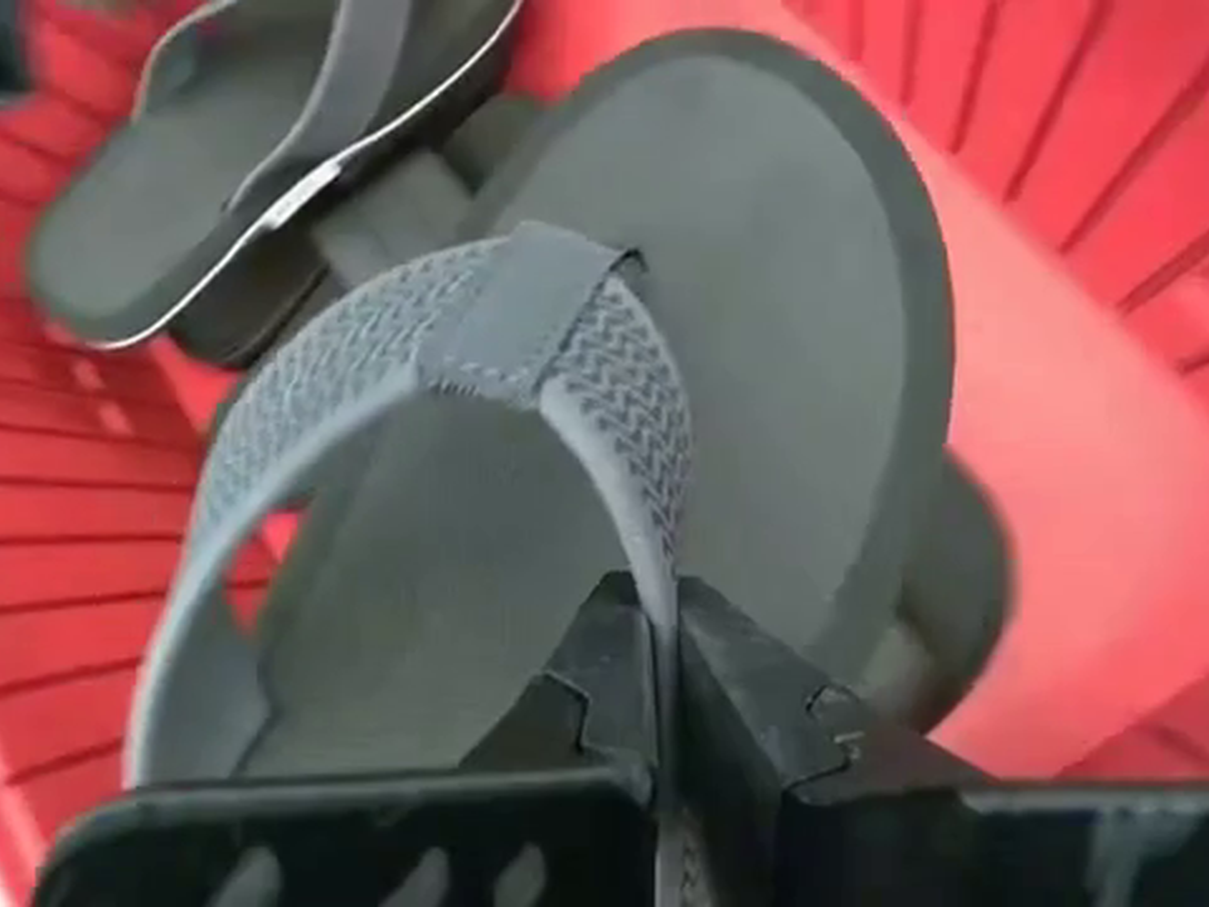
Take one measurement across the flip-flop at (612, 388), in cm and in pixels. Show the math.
Real size ≈ 12.3 cm
Opposite edges: (202, 479), (948, 315)
Size in pixels = √((948 - 202)² + (479 - 315)²) = 764 px
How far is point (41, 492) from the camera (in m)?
0.362
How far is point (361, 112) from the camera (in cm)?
35.5
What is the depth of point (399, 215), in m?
0.388
